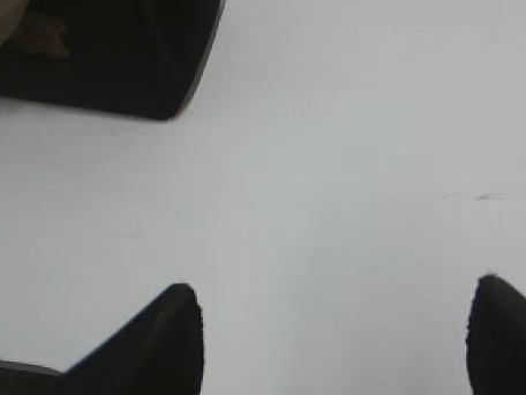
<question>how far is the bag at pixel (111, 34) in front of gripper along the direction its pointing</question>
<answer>29 centimetres</answer>
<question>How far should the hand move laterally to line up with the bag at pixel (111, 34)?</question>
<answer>left by 14 centimetres</answer>
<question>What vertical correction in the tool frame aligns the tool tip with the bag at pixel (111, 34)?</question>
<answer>up by 2 centimetres</answer>
